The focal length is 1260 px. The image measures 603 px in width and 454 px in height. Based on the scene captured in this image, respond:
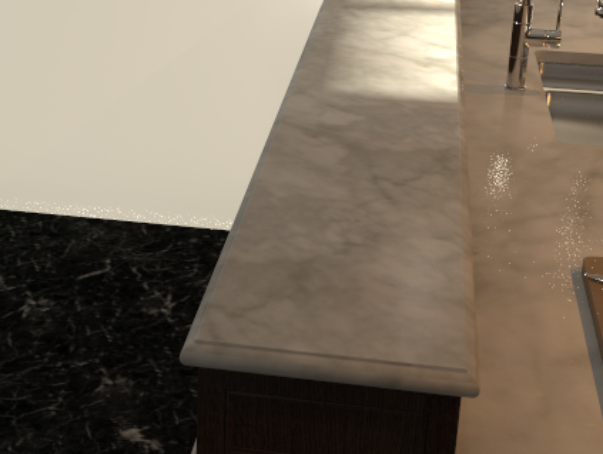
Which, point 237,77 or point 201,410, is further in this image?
point 237,77

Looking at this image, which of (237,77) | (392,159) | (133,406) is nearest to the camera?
(392,159)

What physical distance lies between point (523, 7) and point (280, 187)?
4.25 ft

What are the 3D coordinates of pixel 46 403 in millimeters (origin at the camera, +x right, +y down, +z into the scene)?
(-681, 472, 3335)

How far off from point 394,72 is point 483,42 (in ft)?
3.44

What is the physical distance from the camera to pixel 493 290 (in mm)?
2013

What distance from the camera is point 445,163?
1995mm

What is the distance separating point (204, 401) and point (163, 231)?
3.01m

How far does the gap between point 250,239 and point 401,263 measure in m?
0.20

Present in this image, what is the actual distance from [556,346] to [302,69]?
845 mm

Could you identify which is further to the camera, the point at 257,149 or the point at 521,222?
the point at 257,149

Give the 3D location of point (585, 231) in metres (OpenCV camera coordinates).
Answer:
(0.49, 0.01, 2.25)

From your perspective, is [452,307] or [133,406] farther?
[133,406]

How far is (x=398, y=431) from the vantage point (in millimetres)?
1450

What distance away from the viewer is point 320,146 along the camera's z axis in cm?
204

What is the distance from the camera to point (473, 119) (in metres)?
2.81

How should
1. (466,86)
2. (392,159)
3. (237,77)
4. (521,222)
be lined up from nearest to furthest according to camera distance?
(392,159) < (521,222) < (466,86) < (237,77)

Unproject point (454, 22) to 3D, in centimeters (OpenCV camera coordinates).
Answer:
(34, -46, 286)

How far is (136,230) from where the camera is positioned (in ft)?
14.5

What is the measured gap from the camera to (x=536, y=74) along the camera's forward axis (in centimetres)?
316

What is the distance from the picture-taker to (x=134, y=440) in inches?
126

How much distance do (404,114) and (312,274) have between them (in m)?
0.69

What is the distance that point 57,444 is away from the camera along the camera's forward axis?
3.16m
